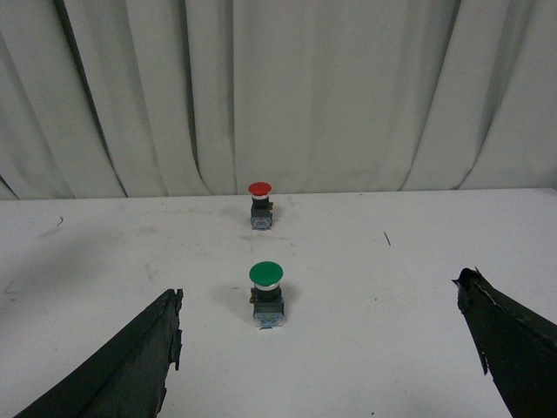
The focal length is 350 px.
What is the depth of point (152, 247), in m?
0.56
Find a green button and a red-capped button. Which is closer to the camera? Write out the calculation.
Green button: pixel (265, 273), depth: about 38.3 cm
Red-capped button: pixel (258, 189), depth: about 56.6 cm
Compare the depths: 38.3 < 56.6
Closer to the camera: green button
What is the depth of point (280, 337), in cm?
40.5
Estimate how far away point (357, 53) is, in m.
0.54
